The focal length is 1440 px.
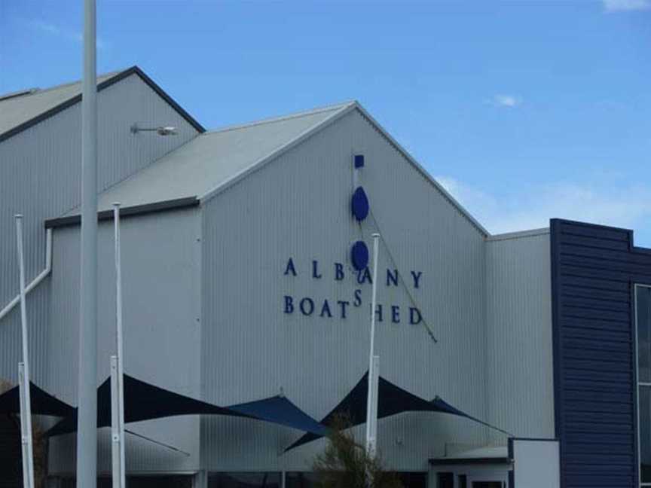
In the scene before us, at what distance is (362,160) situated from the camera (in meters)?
34.3

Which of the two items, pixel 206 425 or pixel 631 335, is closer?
pixel 206 425

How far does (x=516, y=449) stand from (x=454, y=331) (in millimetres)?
4310

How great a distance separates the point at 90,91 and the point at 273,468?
14.0 metres

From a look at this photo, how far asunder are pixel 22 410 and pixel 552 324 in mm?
13543

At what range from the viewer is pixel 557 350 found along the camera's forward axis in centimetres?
3444

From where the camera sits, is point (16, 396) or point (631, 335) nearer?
point (16, 396)

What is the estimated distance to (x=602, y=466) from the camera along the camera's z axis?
35.0 metres

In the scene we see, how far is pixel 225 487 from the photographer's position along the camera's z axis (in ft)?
101

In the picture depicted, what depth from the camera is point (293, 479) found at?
32.0m

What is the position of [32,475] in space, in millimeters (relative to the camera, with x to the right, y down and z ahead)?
(-5372, 4252, 26391)

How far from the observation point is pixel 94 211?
1927 cm

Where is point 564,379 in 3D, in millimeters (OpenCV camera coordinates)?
(5713, 3248, 34344)

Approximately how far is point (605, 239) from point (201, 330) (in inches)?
441

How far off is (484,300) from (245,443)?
343 inches

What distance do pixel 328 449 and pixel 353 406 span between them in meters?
4.35

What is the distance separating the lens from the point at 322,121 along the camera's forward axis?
111 ft

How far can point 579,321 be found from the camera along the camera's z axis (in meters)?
34.9

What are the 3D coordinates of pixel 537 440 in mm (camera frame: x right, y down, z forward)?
(4904, 4555, 33250)

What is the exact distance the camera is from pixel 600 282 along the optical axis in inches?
1398
